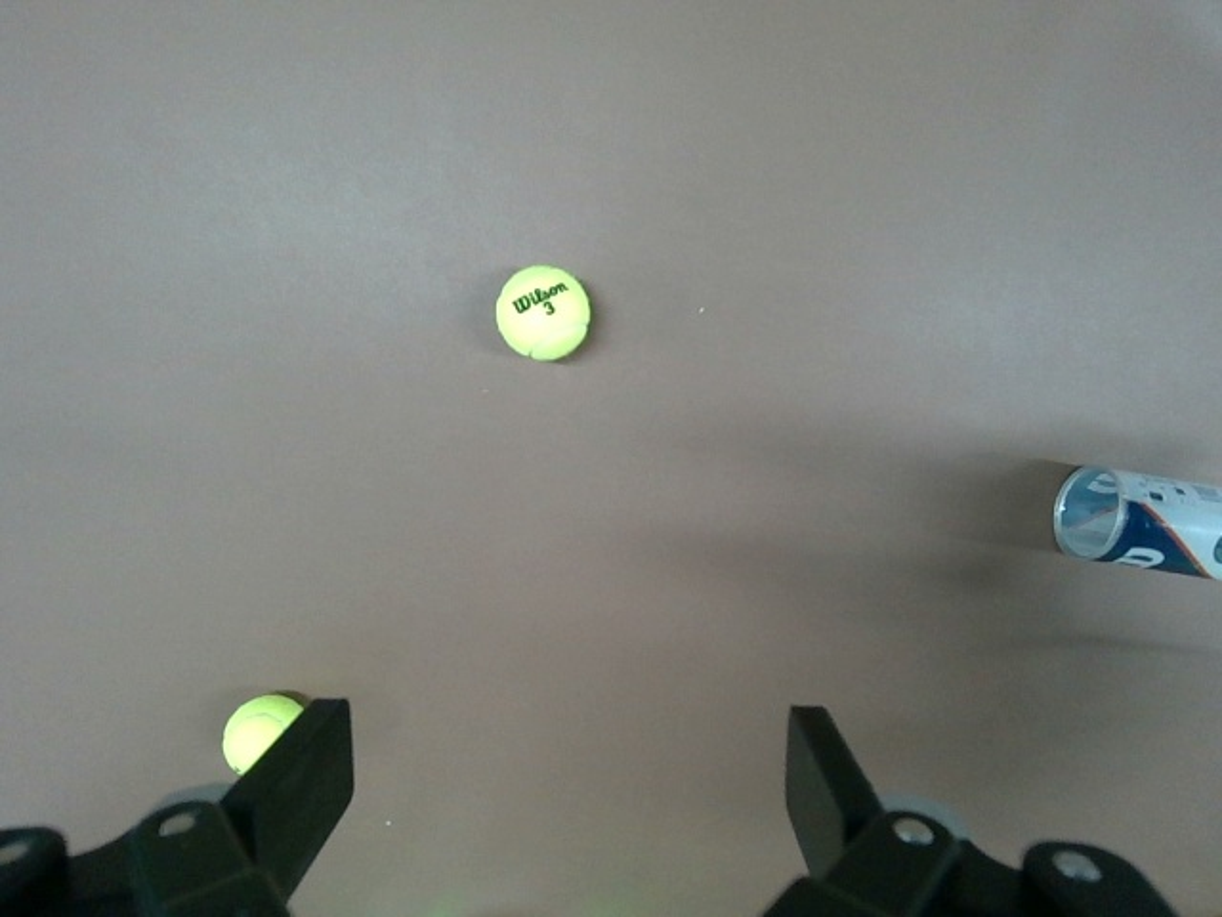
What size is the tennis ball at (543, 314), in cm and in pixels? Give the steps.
Physical size ≈ 6.7 cm
Edges: (543, 266), (543, 360)
Apparent size = 360 - 266 = 94 px
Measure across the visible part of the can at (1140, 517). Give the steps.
Physical size ≈ 6.9 cm
Edges: (1134, 566), (1147, 476)
Apparent size = √((1147 - 1134)² + (566 - 476)²) = 91 px
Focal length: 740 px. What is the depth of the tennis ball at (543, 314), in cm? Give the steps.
Depth = focal length · physical size / apparent size = 740 · 6.7 / 94 = 52.7 cm
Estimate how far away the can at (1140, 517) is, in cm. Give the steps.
Depth = focal length · physical size / apparent size = 740 · 6.9 / 91 = 56.1 cm
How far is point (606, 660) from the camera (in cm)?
64.1
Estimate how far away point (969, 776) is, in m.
0.67
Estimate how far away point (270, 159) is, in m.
0.56
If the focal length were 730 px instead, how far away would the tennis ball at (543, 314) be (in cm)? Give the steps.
Depth = focal length · physical size / apparent size = 730 · 6.7 / 94 = 52.0 cm
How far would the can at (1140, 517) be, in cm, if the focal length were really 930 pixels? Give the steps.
Depth = focal length · physical size / apparent size = 930 · 6.9 / 91 = 70.5 cm
